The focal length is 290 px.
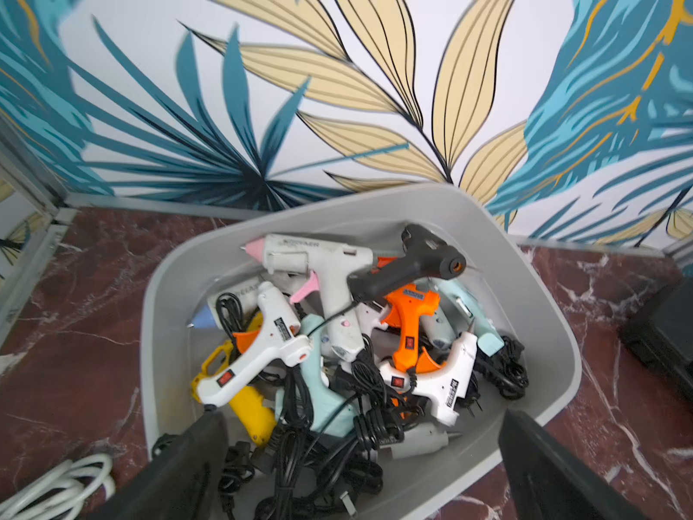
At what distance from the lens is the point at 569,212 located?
1.717 ft

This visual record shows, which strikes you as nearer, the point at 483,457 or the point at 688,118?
the point at 483,457

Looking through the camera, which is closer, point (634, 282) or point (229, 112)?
point (229, 112)

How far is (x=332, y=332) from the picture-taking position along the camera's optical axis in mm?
314

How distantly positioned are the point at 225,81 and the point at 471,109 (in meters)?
0.30

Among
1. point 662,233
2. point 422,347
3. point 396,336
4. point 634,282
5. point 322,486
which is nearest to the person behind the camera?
point 322,486

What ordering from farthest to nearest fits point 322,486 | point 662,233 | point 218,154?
point 662,233
point 218,154
point 322,486

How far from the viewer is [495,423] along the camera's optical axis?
14.11 inches

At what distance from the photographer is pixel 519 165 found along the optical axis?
0.44 meters

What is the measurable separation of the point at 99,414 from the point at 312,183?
0.37m

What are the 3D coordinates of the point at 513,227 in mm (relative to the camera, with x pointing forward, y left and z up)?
(558, -333, 60)

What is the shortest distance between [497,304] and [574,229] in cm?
27.8

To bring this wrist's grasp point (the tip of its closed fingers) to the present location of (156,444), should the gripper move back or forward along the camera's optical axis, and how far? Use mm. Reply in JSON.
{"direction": "forward", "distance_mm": 139}

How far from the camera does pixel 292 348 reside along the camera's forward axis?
0.30 m

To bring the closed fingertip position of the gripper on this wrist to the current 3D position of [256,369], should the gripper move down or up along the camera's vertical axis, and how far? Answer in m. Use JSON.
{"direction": "down", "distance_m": 0.053}

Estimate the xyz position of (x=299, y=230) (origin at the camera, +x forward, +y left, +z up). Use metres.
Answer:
(0.400, 0.063, 0.038)

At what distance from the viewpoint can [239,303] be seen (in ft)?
1.14

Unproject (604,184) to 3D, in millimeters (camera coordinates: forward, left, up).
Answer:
(472, -443, 120)

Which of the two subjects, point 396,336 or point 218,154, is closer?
point 396,336

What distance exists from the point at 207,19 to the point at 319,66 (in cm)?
11.4

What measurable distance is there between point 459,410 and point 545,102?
38.8 cm

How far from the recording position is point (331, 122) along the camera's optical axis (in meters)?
0.38

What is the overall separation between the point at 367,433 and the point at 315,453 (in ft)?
0.21

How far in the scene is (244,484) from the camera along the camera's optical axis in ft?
0.98

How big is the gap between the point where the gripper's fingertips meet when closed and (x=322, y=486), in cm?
24.2

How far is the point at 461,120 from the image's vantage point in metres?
0.38

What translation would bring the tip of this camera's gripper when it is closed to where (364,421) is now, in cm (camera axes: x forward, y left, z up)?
(19.7, -1.3, -10.2)
